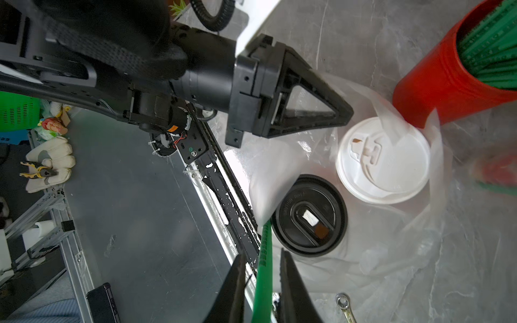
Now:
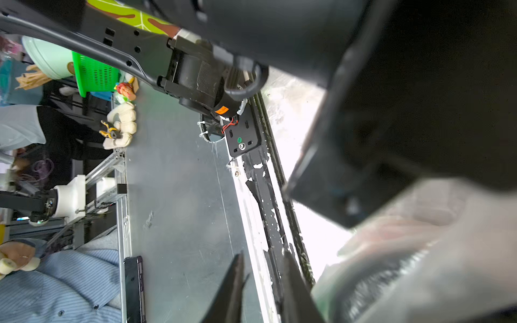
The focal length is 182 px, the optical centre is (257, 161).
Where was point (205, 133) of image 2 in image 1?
[158, 150]
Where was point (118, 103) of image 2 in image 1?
[43, 140]
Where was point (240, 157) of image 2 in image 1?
[193, 162]
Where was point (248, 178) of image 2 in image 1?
[203, 177]
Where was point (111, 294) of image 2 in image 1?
out of view
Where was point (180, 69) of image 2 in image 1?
[138, 103]
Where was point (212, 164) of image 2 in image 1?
[170, 174]
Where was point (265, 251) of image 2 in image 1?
[226, 225]
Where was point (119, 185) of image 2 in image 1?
[63, 223]
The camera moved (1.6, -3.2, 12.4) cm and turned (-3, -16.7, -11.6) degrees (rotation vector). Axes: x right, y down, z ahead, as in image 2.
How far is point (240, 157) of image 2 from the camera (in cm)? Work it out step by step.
Match in image 1: (193, 162)
Lens distortion: small
With the camera's turn undone = (193, 162) rotated by (3, 16.7, 11.6) degrees = (250, 146)
Shift in y = 146 - 157 = -11 px
Pixels from centre = 146 - 161 = -15 px
Depth = (focal length * move down - pixels from centre * move ahead) / shift = (182 * (-3.2) - (-15) * 12.4) / (-11) = (-582.4 - (-186)) / (-11) = -396.4 / (-11) = 36.0 cm
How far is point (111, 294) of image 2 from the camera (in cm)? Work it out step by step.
Match in image 1: out of view, so can't triangulate
Depth ~ 60.7 cm
